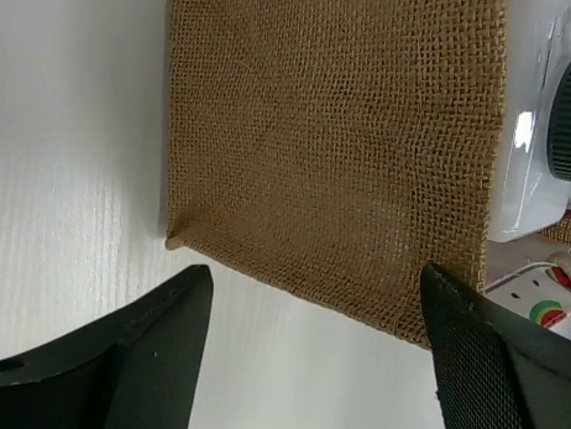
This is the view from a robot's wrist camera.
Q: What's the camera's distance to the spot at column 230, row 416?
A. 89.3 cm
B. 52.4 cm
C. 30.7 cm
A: C
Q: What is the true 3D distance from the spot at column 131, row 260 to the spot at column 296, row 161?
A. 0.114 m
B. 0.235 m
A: A
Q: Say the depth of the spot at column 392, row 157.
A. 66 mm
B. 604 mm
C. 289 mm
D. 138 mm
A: D
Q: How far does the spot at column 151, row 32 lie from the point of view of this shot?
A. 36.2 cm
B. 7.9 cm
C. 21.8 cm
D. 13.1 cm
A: C
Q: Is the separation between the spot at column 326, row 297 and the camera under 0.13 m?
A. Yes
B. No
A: B
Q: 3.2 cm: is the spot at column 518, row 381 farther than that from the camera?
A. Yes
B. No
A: A
